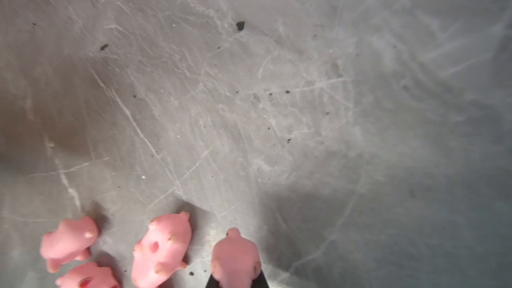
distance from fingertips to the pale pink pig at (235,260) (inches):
0.7
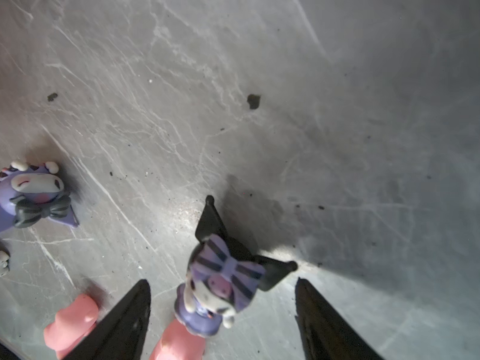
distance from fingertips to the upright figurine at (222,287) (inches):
0.4
